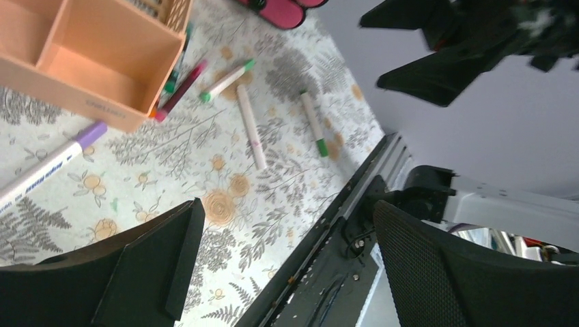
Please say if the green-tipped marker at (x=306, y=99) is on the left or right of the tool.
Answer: right
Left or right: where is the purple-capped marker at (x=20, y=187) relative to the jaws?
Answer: left
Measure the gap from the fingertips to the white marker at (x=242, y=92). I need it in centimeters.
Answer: 29.5
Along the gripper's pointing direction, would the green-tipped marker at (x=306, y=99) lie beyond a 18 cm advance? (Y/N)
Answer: Y.
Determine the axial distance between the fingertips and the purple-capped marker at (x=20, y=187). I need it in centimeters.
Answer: 4.4
